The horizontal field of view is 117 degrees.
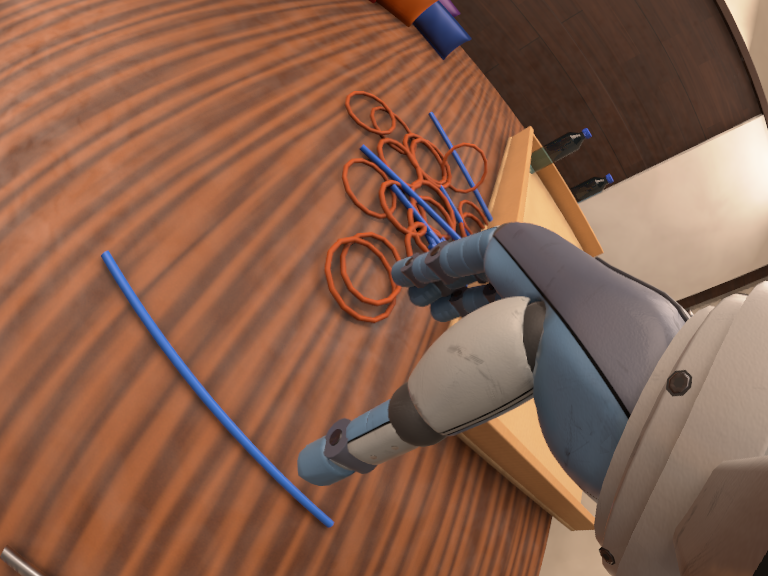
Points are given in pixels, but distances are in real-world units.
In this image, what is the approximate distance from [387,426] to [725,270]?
2.635m

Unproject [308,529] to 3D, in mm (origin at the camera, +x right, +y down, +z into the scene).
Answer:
(-80, 256, 335)

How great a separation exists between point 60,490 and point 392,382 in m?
0.406

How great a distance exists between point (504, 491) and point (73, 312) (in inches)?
26.59

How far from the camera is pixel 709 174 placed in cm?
139.4

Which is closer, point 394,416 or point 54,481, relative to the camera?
point 394,416

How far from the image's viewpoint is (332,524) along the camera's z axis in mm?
345

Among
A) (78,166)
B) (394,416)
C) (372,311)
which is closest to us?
(394,416)

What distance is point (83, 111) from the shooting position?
11.68 inches

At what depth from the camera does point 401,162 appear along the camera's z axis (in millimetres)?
684

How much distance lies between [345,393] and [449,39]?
3.786 ft

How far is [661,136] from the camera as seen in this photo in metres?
1.437

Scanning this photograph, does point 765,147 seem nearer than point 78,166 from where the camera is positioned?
No

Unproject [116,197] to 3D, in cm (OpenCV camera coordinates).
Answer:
(-27.6, -9.3, 31.0)

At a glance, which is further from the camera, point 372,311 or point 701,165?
point 701,165

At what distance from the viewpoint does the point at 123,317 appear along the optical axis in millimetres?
287

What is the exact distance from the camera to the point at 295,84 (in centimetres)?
55.5

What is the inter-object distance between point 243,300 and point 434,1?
1.109 metres

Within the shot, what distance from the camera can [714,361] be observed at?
0.034 meters

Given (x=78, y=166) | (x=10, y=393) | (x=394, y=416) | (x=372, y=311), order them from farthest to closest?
(x=372, y=311) → (x=78, y=166) → (x=10, y=393) → (x=394, y=416)

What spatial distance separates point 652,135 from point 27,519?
2.315 metres

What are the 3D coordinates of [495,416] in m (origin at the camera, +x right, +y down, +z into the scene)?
(0.027, 0.031, 0.083)

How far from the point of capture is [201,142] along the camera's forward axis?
40.1cm
